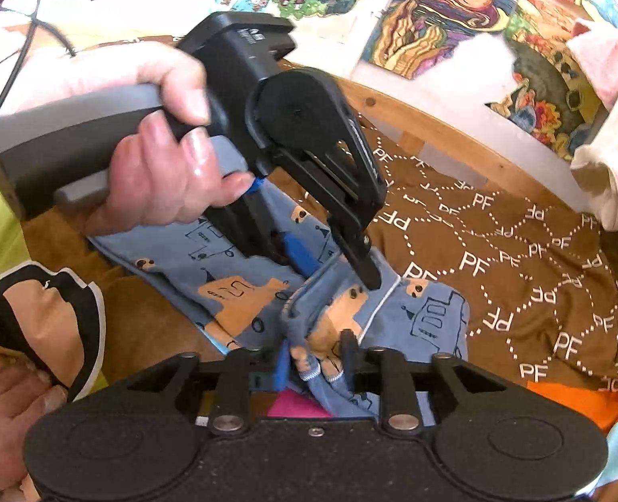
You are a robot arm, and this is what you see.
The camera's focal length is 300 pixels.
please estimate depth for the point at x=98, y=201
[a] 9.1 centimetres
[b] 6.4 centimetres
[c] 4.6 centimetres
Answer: a
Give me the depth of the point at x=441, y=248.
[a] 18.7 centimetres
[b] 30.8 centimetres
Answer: b
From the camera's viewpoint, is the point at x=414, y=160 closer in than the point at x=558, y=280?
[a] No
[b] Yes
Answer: a
